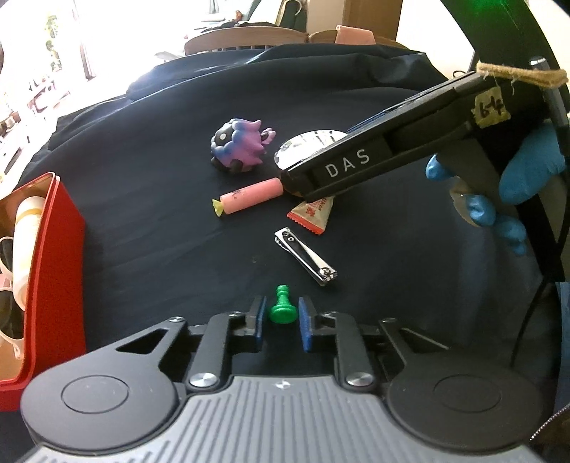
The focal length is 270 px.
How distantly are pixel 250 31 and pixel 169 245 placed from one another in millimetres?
932

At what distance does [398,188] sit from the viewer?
24.4cm

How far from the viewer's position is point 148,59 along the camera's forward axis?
246.4 centimetres

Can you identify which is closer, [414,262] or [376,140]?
[376,140]

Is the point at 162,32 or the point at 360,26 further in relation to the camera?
the point at 162,32

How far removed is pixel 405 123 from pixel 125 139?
1.000 feet

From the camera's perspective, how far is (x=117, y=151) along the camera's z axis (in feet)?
0.869

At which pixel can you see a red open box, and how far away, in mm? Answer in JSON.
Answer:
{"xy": [53, 271], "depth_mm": 134}

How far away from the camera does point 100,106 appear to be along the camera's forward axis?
347mm

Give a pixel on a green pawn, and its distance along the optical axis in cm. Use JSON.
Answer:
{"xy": [282, 311], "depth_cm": 14.5}

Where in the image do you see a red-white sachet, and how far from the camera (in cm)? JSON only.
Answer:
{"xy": [314, 214], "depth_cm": 21.0}

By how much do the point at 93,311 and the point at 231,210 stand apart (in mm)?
138

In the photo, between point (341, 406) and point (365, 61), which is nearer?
point (341, 406)

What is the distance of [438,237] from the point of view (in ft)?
0.675

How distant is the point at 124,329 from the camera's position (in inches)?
6.02

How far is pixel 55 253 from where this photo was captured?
0.464 feet

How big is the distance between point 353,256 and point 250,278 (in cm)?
7.7

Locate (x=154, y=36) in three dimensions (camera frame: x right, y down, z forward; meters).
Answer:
(-1.926, -3.043, 2.834)

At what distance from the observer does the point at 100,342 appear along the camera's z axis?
145 mm

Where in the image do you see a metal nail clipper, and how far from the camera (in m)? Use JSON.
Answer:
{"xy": [305, 255], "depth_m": 0.188}

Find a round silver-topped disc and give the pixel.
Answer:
(310, 146)

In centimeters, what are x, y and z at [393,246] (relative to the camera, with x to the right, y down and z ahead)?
(8.9, 0.7, 20.0)
